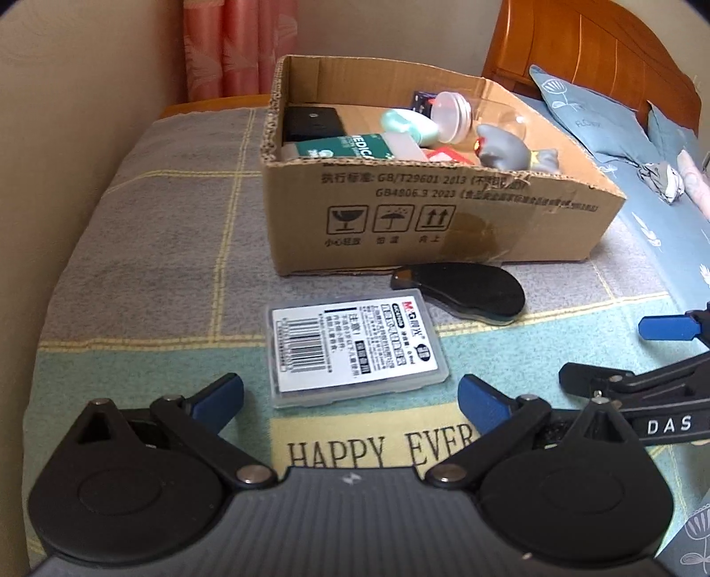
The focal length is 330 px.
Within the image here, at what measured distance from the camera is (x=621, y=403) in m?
0.098

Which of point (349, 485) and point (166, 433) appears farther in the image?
point (166, 433)

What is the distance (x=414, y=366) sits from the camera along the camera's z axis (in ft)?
0.519

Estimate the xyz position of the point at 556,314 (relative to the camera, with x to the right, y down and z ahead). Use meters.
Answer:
(0.145, 0.012, 0.202)

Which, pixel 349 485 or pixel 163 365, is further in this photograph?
pixel 163 365

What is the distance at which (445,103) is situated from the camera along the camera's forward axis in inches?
10.55

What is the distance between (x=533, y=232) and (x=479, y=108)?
25.8 cm

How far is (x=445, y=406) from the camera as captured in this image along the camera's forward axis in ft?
0.516

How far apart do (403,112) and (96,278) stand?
294 millimetres

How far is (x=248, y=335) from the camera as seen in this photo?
17.0 centimetres

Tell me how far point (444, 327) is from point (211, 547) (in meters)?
0.168

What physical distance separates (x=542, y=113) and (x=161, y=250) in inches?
46.63

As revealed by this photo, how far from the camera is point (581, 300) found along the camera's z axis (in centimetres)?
21.3

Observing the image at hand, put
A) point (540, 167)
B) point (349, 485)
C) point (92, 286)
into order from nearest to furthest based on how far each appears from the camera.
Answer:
point (349, 485) → point (92, 286) → point (540, 167)

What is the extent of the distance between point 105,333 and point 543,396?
0.260 metres

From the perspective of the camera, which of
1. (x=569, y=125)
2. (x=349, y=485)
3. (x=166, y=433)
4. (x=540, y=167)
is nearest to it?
(x=349, y=485)

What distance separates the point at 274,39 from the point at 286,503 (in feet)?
2.244

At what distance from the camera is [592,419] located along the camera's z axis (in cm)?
6.9

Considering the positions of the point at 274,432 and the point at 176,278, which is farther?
the point at 176,278

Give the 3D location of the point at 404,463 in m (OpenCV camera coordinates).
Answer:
(0.025, 0.077, 0.139)

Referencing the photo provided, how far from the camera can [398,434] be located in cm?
14.8

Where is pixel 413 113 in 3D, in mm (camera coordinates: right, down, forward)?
(60, -177, 278)

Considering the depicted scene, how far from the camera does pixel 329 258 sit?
184mm
